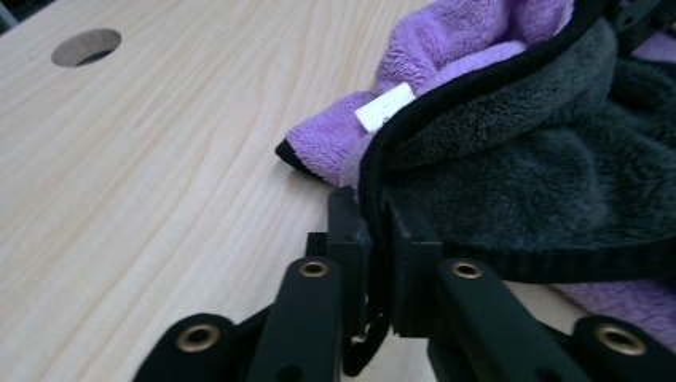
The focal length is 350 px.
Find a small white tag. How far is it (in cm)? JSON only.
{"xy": [385, 107], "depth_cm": 16.0}
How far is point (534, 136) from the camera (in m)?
0.124
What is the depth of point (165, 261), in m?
0.154
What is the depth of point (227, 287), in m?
0.145
